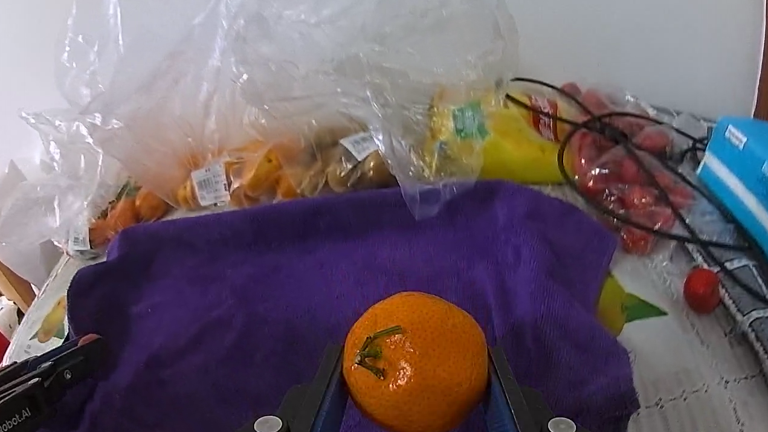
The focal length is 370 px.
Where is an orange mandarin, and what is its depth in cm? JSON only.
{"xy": [417, 371], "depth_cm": 9.0}
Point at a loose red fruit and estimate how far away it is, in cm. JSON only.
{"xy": [703, 290], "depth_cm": 16.7}
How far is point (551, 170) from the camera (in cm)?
25.7
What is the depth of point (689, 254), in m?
0.194
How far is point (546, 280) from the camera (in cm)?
16.6
